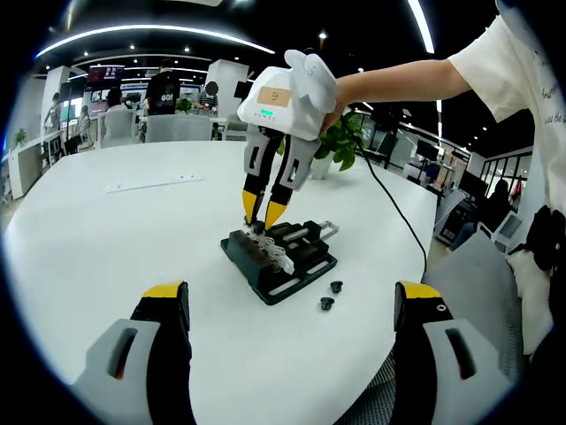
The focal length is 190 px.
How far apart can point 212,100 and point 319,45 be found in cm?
284.0

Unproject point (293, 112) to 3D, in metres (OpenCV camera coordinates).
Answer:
(0.003, -0.067, 0.127)

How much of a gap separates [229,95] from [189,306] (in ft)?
18.452

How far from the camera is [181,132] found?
1.070 meters

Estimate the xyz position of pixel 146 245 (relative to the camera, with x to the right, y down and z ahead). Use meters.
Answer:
(-0.229, 0.069, 0.229)

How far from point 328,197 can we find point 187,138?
3.572 ft

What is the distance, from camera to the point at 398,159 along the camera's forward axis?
17.769 ft

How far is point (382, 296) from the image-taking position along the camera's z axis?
0.804ft

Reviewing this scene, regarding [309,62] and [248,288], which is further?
[248,288]

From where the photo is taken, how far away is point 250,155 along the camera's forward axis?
213 millimetres

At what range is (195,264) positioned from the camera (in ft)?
0.765

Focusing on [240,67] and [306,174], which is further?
[240,67]

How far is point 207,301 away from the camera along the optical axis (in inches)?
7.37

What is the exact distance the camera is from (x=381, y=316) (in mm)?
208

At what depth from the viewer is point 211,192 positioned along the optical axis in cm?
44.4

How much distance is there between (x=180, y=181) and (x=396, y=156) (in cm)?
658.5

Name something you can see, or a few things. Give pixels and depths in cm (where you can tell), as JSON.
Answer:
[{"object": "black vise", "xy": [296, 265]}, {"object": "white power strip", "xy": [154, 182], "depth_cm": 41.9}]

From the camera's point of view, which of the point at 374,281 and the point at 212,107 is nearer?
the point at 374,281
